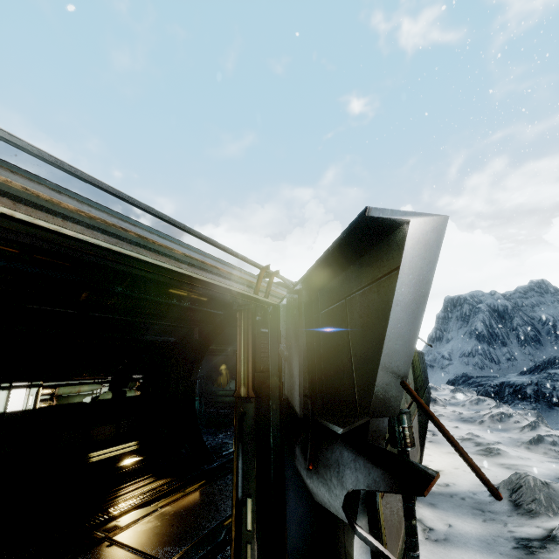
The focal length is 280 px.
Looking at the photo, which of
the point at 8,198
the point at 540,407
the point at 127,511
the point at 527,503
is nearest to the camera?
the point at 8,198

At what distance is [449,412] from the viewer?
13203mm

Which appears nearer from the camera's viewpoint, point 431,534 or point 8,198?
point 8,198

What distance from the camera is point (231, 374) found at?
17.0 meters

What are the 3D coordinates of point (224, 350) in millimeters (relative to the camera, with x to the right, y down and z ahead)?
(-2374, 3096, 12156)

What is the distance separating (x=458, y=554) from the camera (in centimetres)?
374

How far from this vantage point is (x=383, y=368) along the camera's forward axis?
1.03 m

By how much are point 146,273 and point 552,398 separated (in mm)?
20214

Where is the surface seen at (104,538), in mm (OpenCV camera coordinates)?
(-2942, 4351, 4695)

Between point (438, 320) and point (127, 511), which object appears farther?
point (438, 320)

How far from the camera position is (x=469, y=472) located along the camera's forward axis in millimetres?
6324

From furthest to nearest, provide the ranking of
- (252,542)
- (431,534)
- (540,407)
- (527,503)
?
(540,407)
(527,503)
(431,534)
(252,542)

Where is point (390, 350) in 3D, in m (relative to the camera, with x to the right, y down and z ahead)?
(0.40, 0.26, 1.00)

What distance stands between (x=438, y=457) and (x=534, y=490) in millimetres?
3103

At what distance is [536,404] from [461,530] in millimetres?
15399

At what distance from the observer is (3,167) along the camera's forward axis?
1.15m

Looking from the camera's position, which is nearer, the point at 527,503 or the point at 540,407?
the point at 527,503

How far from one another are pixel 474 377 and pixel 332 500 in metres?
31.0

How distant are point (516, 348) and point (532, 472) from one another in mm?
28745

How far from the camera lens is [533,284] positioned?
3381 cm

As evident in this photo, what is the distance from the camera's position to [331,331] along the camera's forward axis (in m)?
1.47

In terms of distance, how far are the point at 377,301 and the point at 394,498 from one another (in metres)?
3.87

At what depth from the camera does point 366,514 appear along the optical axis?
4.05 feet
